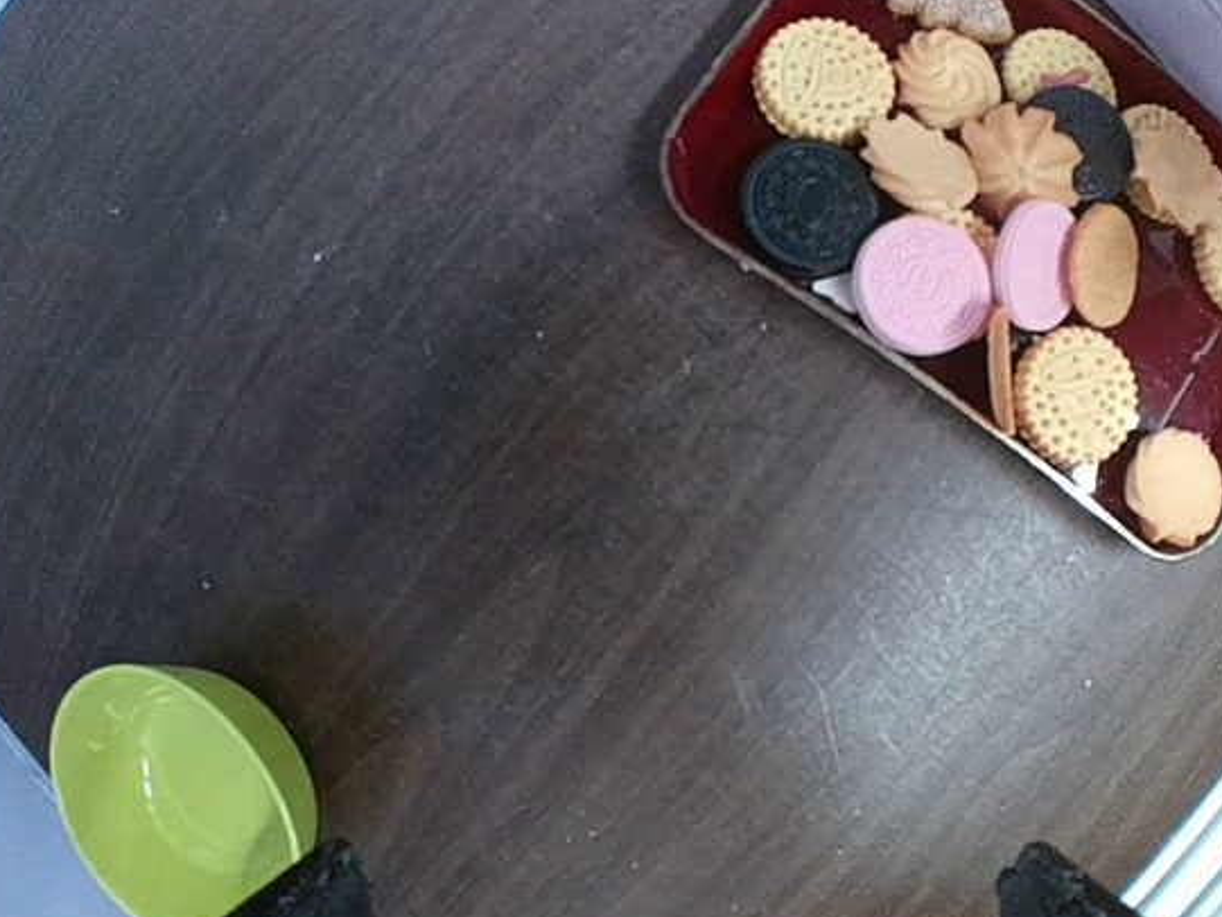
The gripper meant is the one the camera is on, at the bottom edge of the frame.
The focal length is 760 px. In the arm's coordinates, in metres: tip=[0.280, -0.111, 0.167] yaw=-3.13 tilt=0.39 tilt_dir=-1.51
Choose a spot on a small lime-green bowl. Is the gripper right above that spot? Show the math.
Small lime-green bowl: at (184, 784)
Going straight down, the gripper lands at: (695, 644)
Gap right in the picture ≈ -0.200 m
Gap up in the picture ≈ -0.065 m
Picture right, in the arm's axes = (cos(yaw), sin(yaw)) = (cos(-3.13), sin(-3.13)) = (-1.000, -0.012)
Picture up, in the arm's axes = (-sin(yaw), cos(yaw)) = (0.012, -1.000)
Move = gap right × picture right + gap up × picture up = -0.200 × (-1.000, -0.012) + (-0.065) × (0.012, -1.000) = (0.199, 0.067) m
New position = tip + move = (0.280, -0.111) + (0.199, 0.067) = (0.479, -0.044) m
Distance to move = √(0.199² + 0.067²) = 0.210 m
Lined up (within 0.02 m)? 0.210 ≥ 0.02, so no
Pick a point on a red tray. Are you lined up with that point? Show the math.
Red tray: at (1211, 380)
Going straight down, the gripper lands at: (695, 644)
Gap right in the picture ≈ 0.200 m
Gap up in the picture ≈ 0.097 m
Picture right, in the arm's axes = (cos(yaw), sin(yaw)) = (cos(-3.13), sin(-3.13)) = (-1.000, -0.012)
Picture up, in the arm's axes = (-sin(yaw), cos(yaw)) = (0.012, -1.000)
Move = gap right × picture right + gap up × picture up = 0.200 × (-1.000, -0.012) + 0.097 × (0.012, -1.000) = (-0.199, -0.099) m
New position = tip + move = (0.280, -0.111) + (-0.199, -0.099) = (0.081, -0.210) m
Distance to move = √((-0.199)² + (-0.099)²) = 0.222 m
Lined up (within 0.02 m)? 0.222 ≥ 0.02, so no
